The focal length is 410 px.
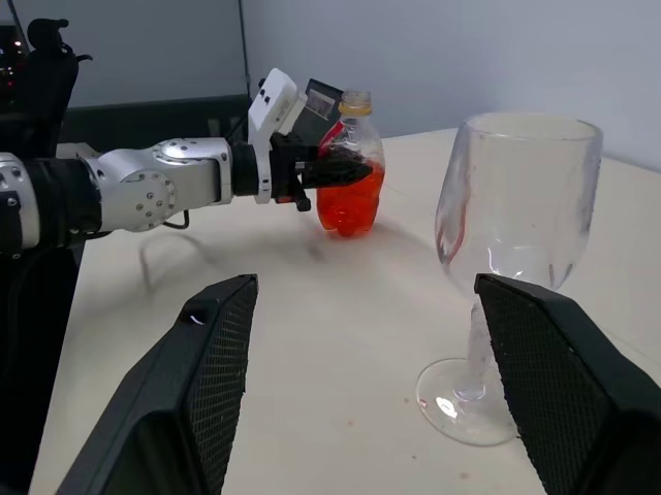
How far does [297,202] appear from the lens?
1.378 feet

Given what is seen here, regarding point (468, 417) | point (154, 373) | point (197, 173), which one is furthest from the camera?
point (197, 173)

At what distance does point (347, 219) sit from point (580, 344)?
364mm

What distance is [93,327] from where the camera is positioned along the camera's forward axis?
331mm

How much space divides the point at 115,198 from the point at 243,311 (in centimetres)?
27.5

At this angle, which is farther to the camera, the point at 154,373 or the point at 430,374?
the point at 430,374

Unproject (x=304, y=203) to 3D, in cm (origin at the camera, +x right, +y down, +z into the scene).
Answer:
(-2.5, -4.6, 42.0)

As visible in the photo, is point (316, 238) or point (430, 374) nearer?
point (430, 374)

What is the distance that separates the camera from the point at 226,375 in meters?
0.077

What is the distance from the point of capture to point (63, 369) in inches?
11.68

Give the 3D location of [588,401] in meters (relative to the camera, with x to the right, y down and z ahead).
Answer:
(0.040, 0.023, 0.062)

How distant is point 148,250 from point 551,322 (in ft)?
1.416

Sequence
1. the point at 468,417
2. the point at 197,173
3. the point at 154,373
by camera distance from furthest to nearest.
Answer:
the point at 197,173 > the point at 468,417 > the point at 154,373

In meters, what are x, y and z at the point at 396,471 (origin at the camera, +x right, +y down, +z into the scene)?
(0.038, 0.126, 0.228)

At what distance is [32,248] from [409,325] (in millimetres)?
294

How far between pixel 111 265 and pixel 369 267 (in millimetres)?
262

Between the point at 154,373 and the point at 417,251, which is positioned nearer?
the point at 154,373

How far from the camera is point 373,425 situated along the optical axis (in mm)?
253

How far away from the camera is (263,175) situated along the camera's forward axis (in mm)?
384

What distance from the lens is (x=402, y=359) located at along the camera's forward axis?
298 mm

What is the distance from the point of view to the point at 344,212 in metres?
0.423

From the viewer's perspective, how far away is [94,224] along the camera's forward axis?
1.039 ft

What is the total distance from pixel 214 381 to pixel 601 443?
0.201 feet
